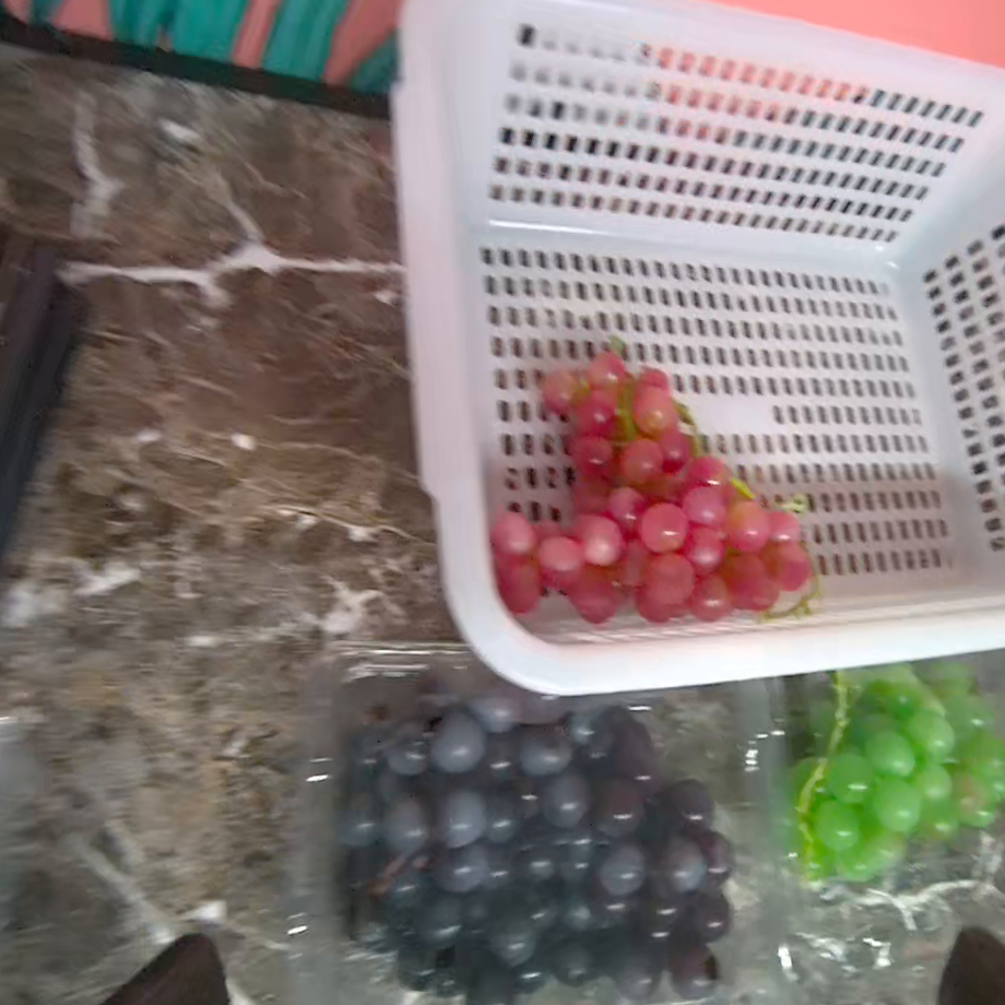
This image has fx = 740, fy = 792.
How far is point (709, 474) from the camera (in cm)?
30.9
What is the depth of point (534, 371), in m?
0.36
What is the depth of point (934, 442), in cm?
43.0
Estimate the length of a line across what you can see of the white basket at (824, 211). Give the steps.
Actual size: about 27.0 cm
Opposite edges: (767, 17), (837, 667)
Size in pixels = sqrt((837 - 767)^2 + (667 - 17)^2) = 654 px
